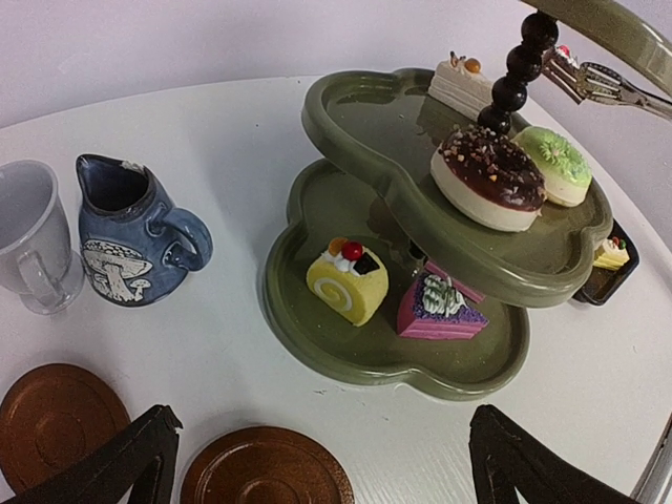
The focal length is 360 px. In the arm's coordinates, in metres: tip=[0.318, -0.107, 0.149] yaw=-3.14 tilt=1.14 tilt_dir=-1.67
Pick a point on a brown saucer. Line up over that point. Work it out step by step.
Brown saucer: at (257, 464)
Going straight down, the gripper lands at: (278, 463)
Gap right in the picture ≈ -0.014 m
Gap up in the picture ≈ -0.002 m
Picture right, in the arm's axes = (cos(yaw), sin(yaw)) = (cos(-3.14), sin(-3.14)) = (-1.000, -0.002)
Picture up, in the arm's axes = (-sin(yaw), cos(yaw)) = (0.002, -1.000)
Move = gap right × picture right + gap up × picture up = -0.014 × (-1.000, -0.002) + (-0.002) × (0.002, -1.000) = (0.014, 0.002) m
Target = tip + move = (0.318, -0.107) + (0.014, 0.002) = (0.332, -0.105) m
Distance to move = √(0.014² + 0.002²) = 0.014 m
Lined up before the move (within 0.02 m)? 0.014 < 0.02, so yes
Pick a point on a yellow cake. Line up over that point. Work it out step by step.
Yellow cake: at (347, 277)
Going straight down, the gripper lands at: (278, 463)
Gap right in the picture ≈ 0.035 m
Gap up in the picture ≈ 0.123 m
Picture right, in the arm's axes = (cos(yaw), sin(yaw)) = (cos(-3.14), sin(-3.14)) = (-1.000, -0.002)
Picture up, in the arm's axes = (-sin(yaw), cos(yaw)) = (0.002, -1.000)
Move = gap right × picture right + gap up × picture up = 0.035 × (-1.000, -0.002) + 0.123 × (0.002, -1.000) = (-0.035, -0.123) m
Target = tip + move = (0.318, -0.107) + (-0.035, -0.123) = (0.283, -0.230) m
Distance to move = √((-0.035)² + (-0.123)²) = 0.128 m
Lined up before the move (within 0.02 m)? 0.128 ≥ 0.02, so no
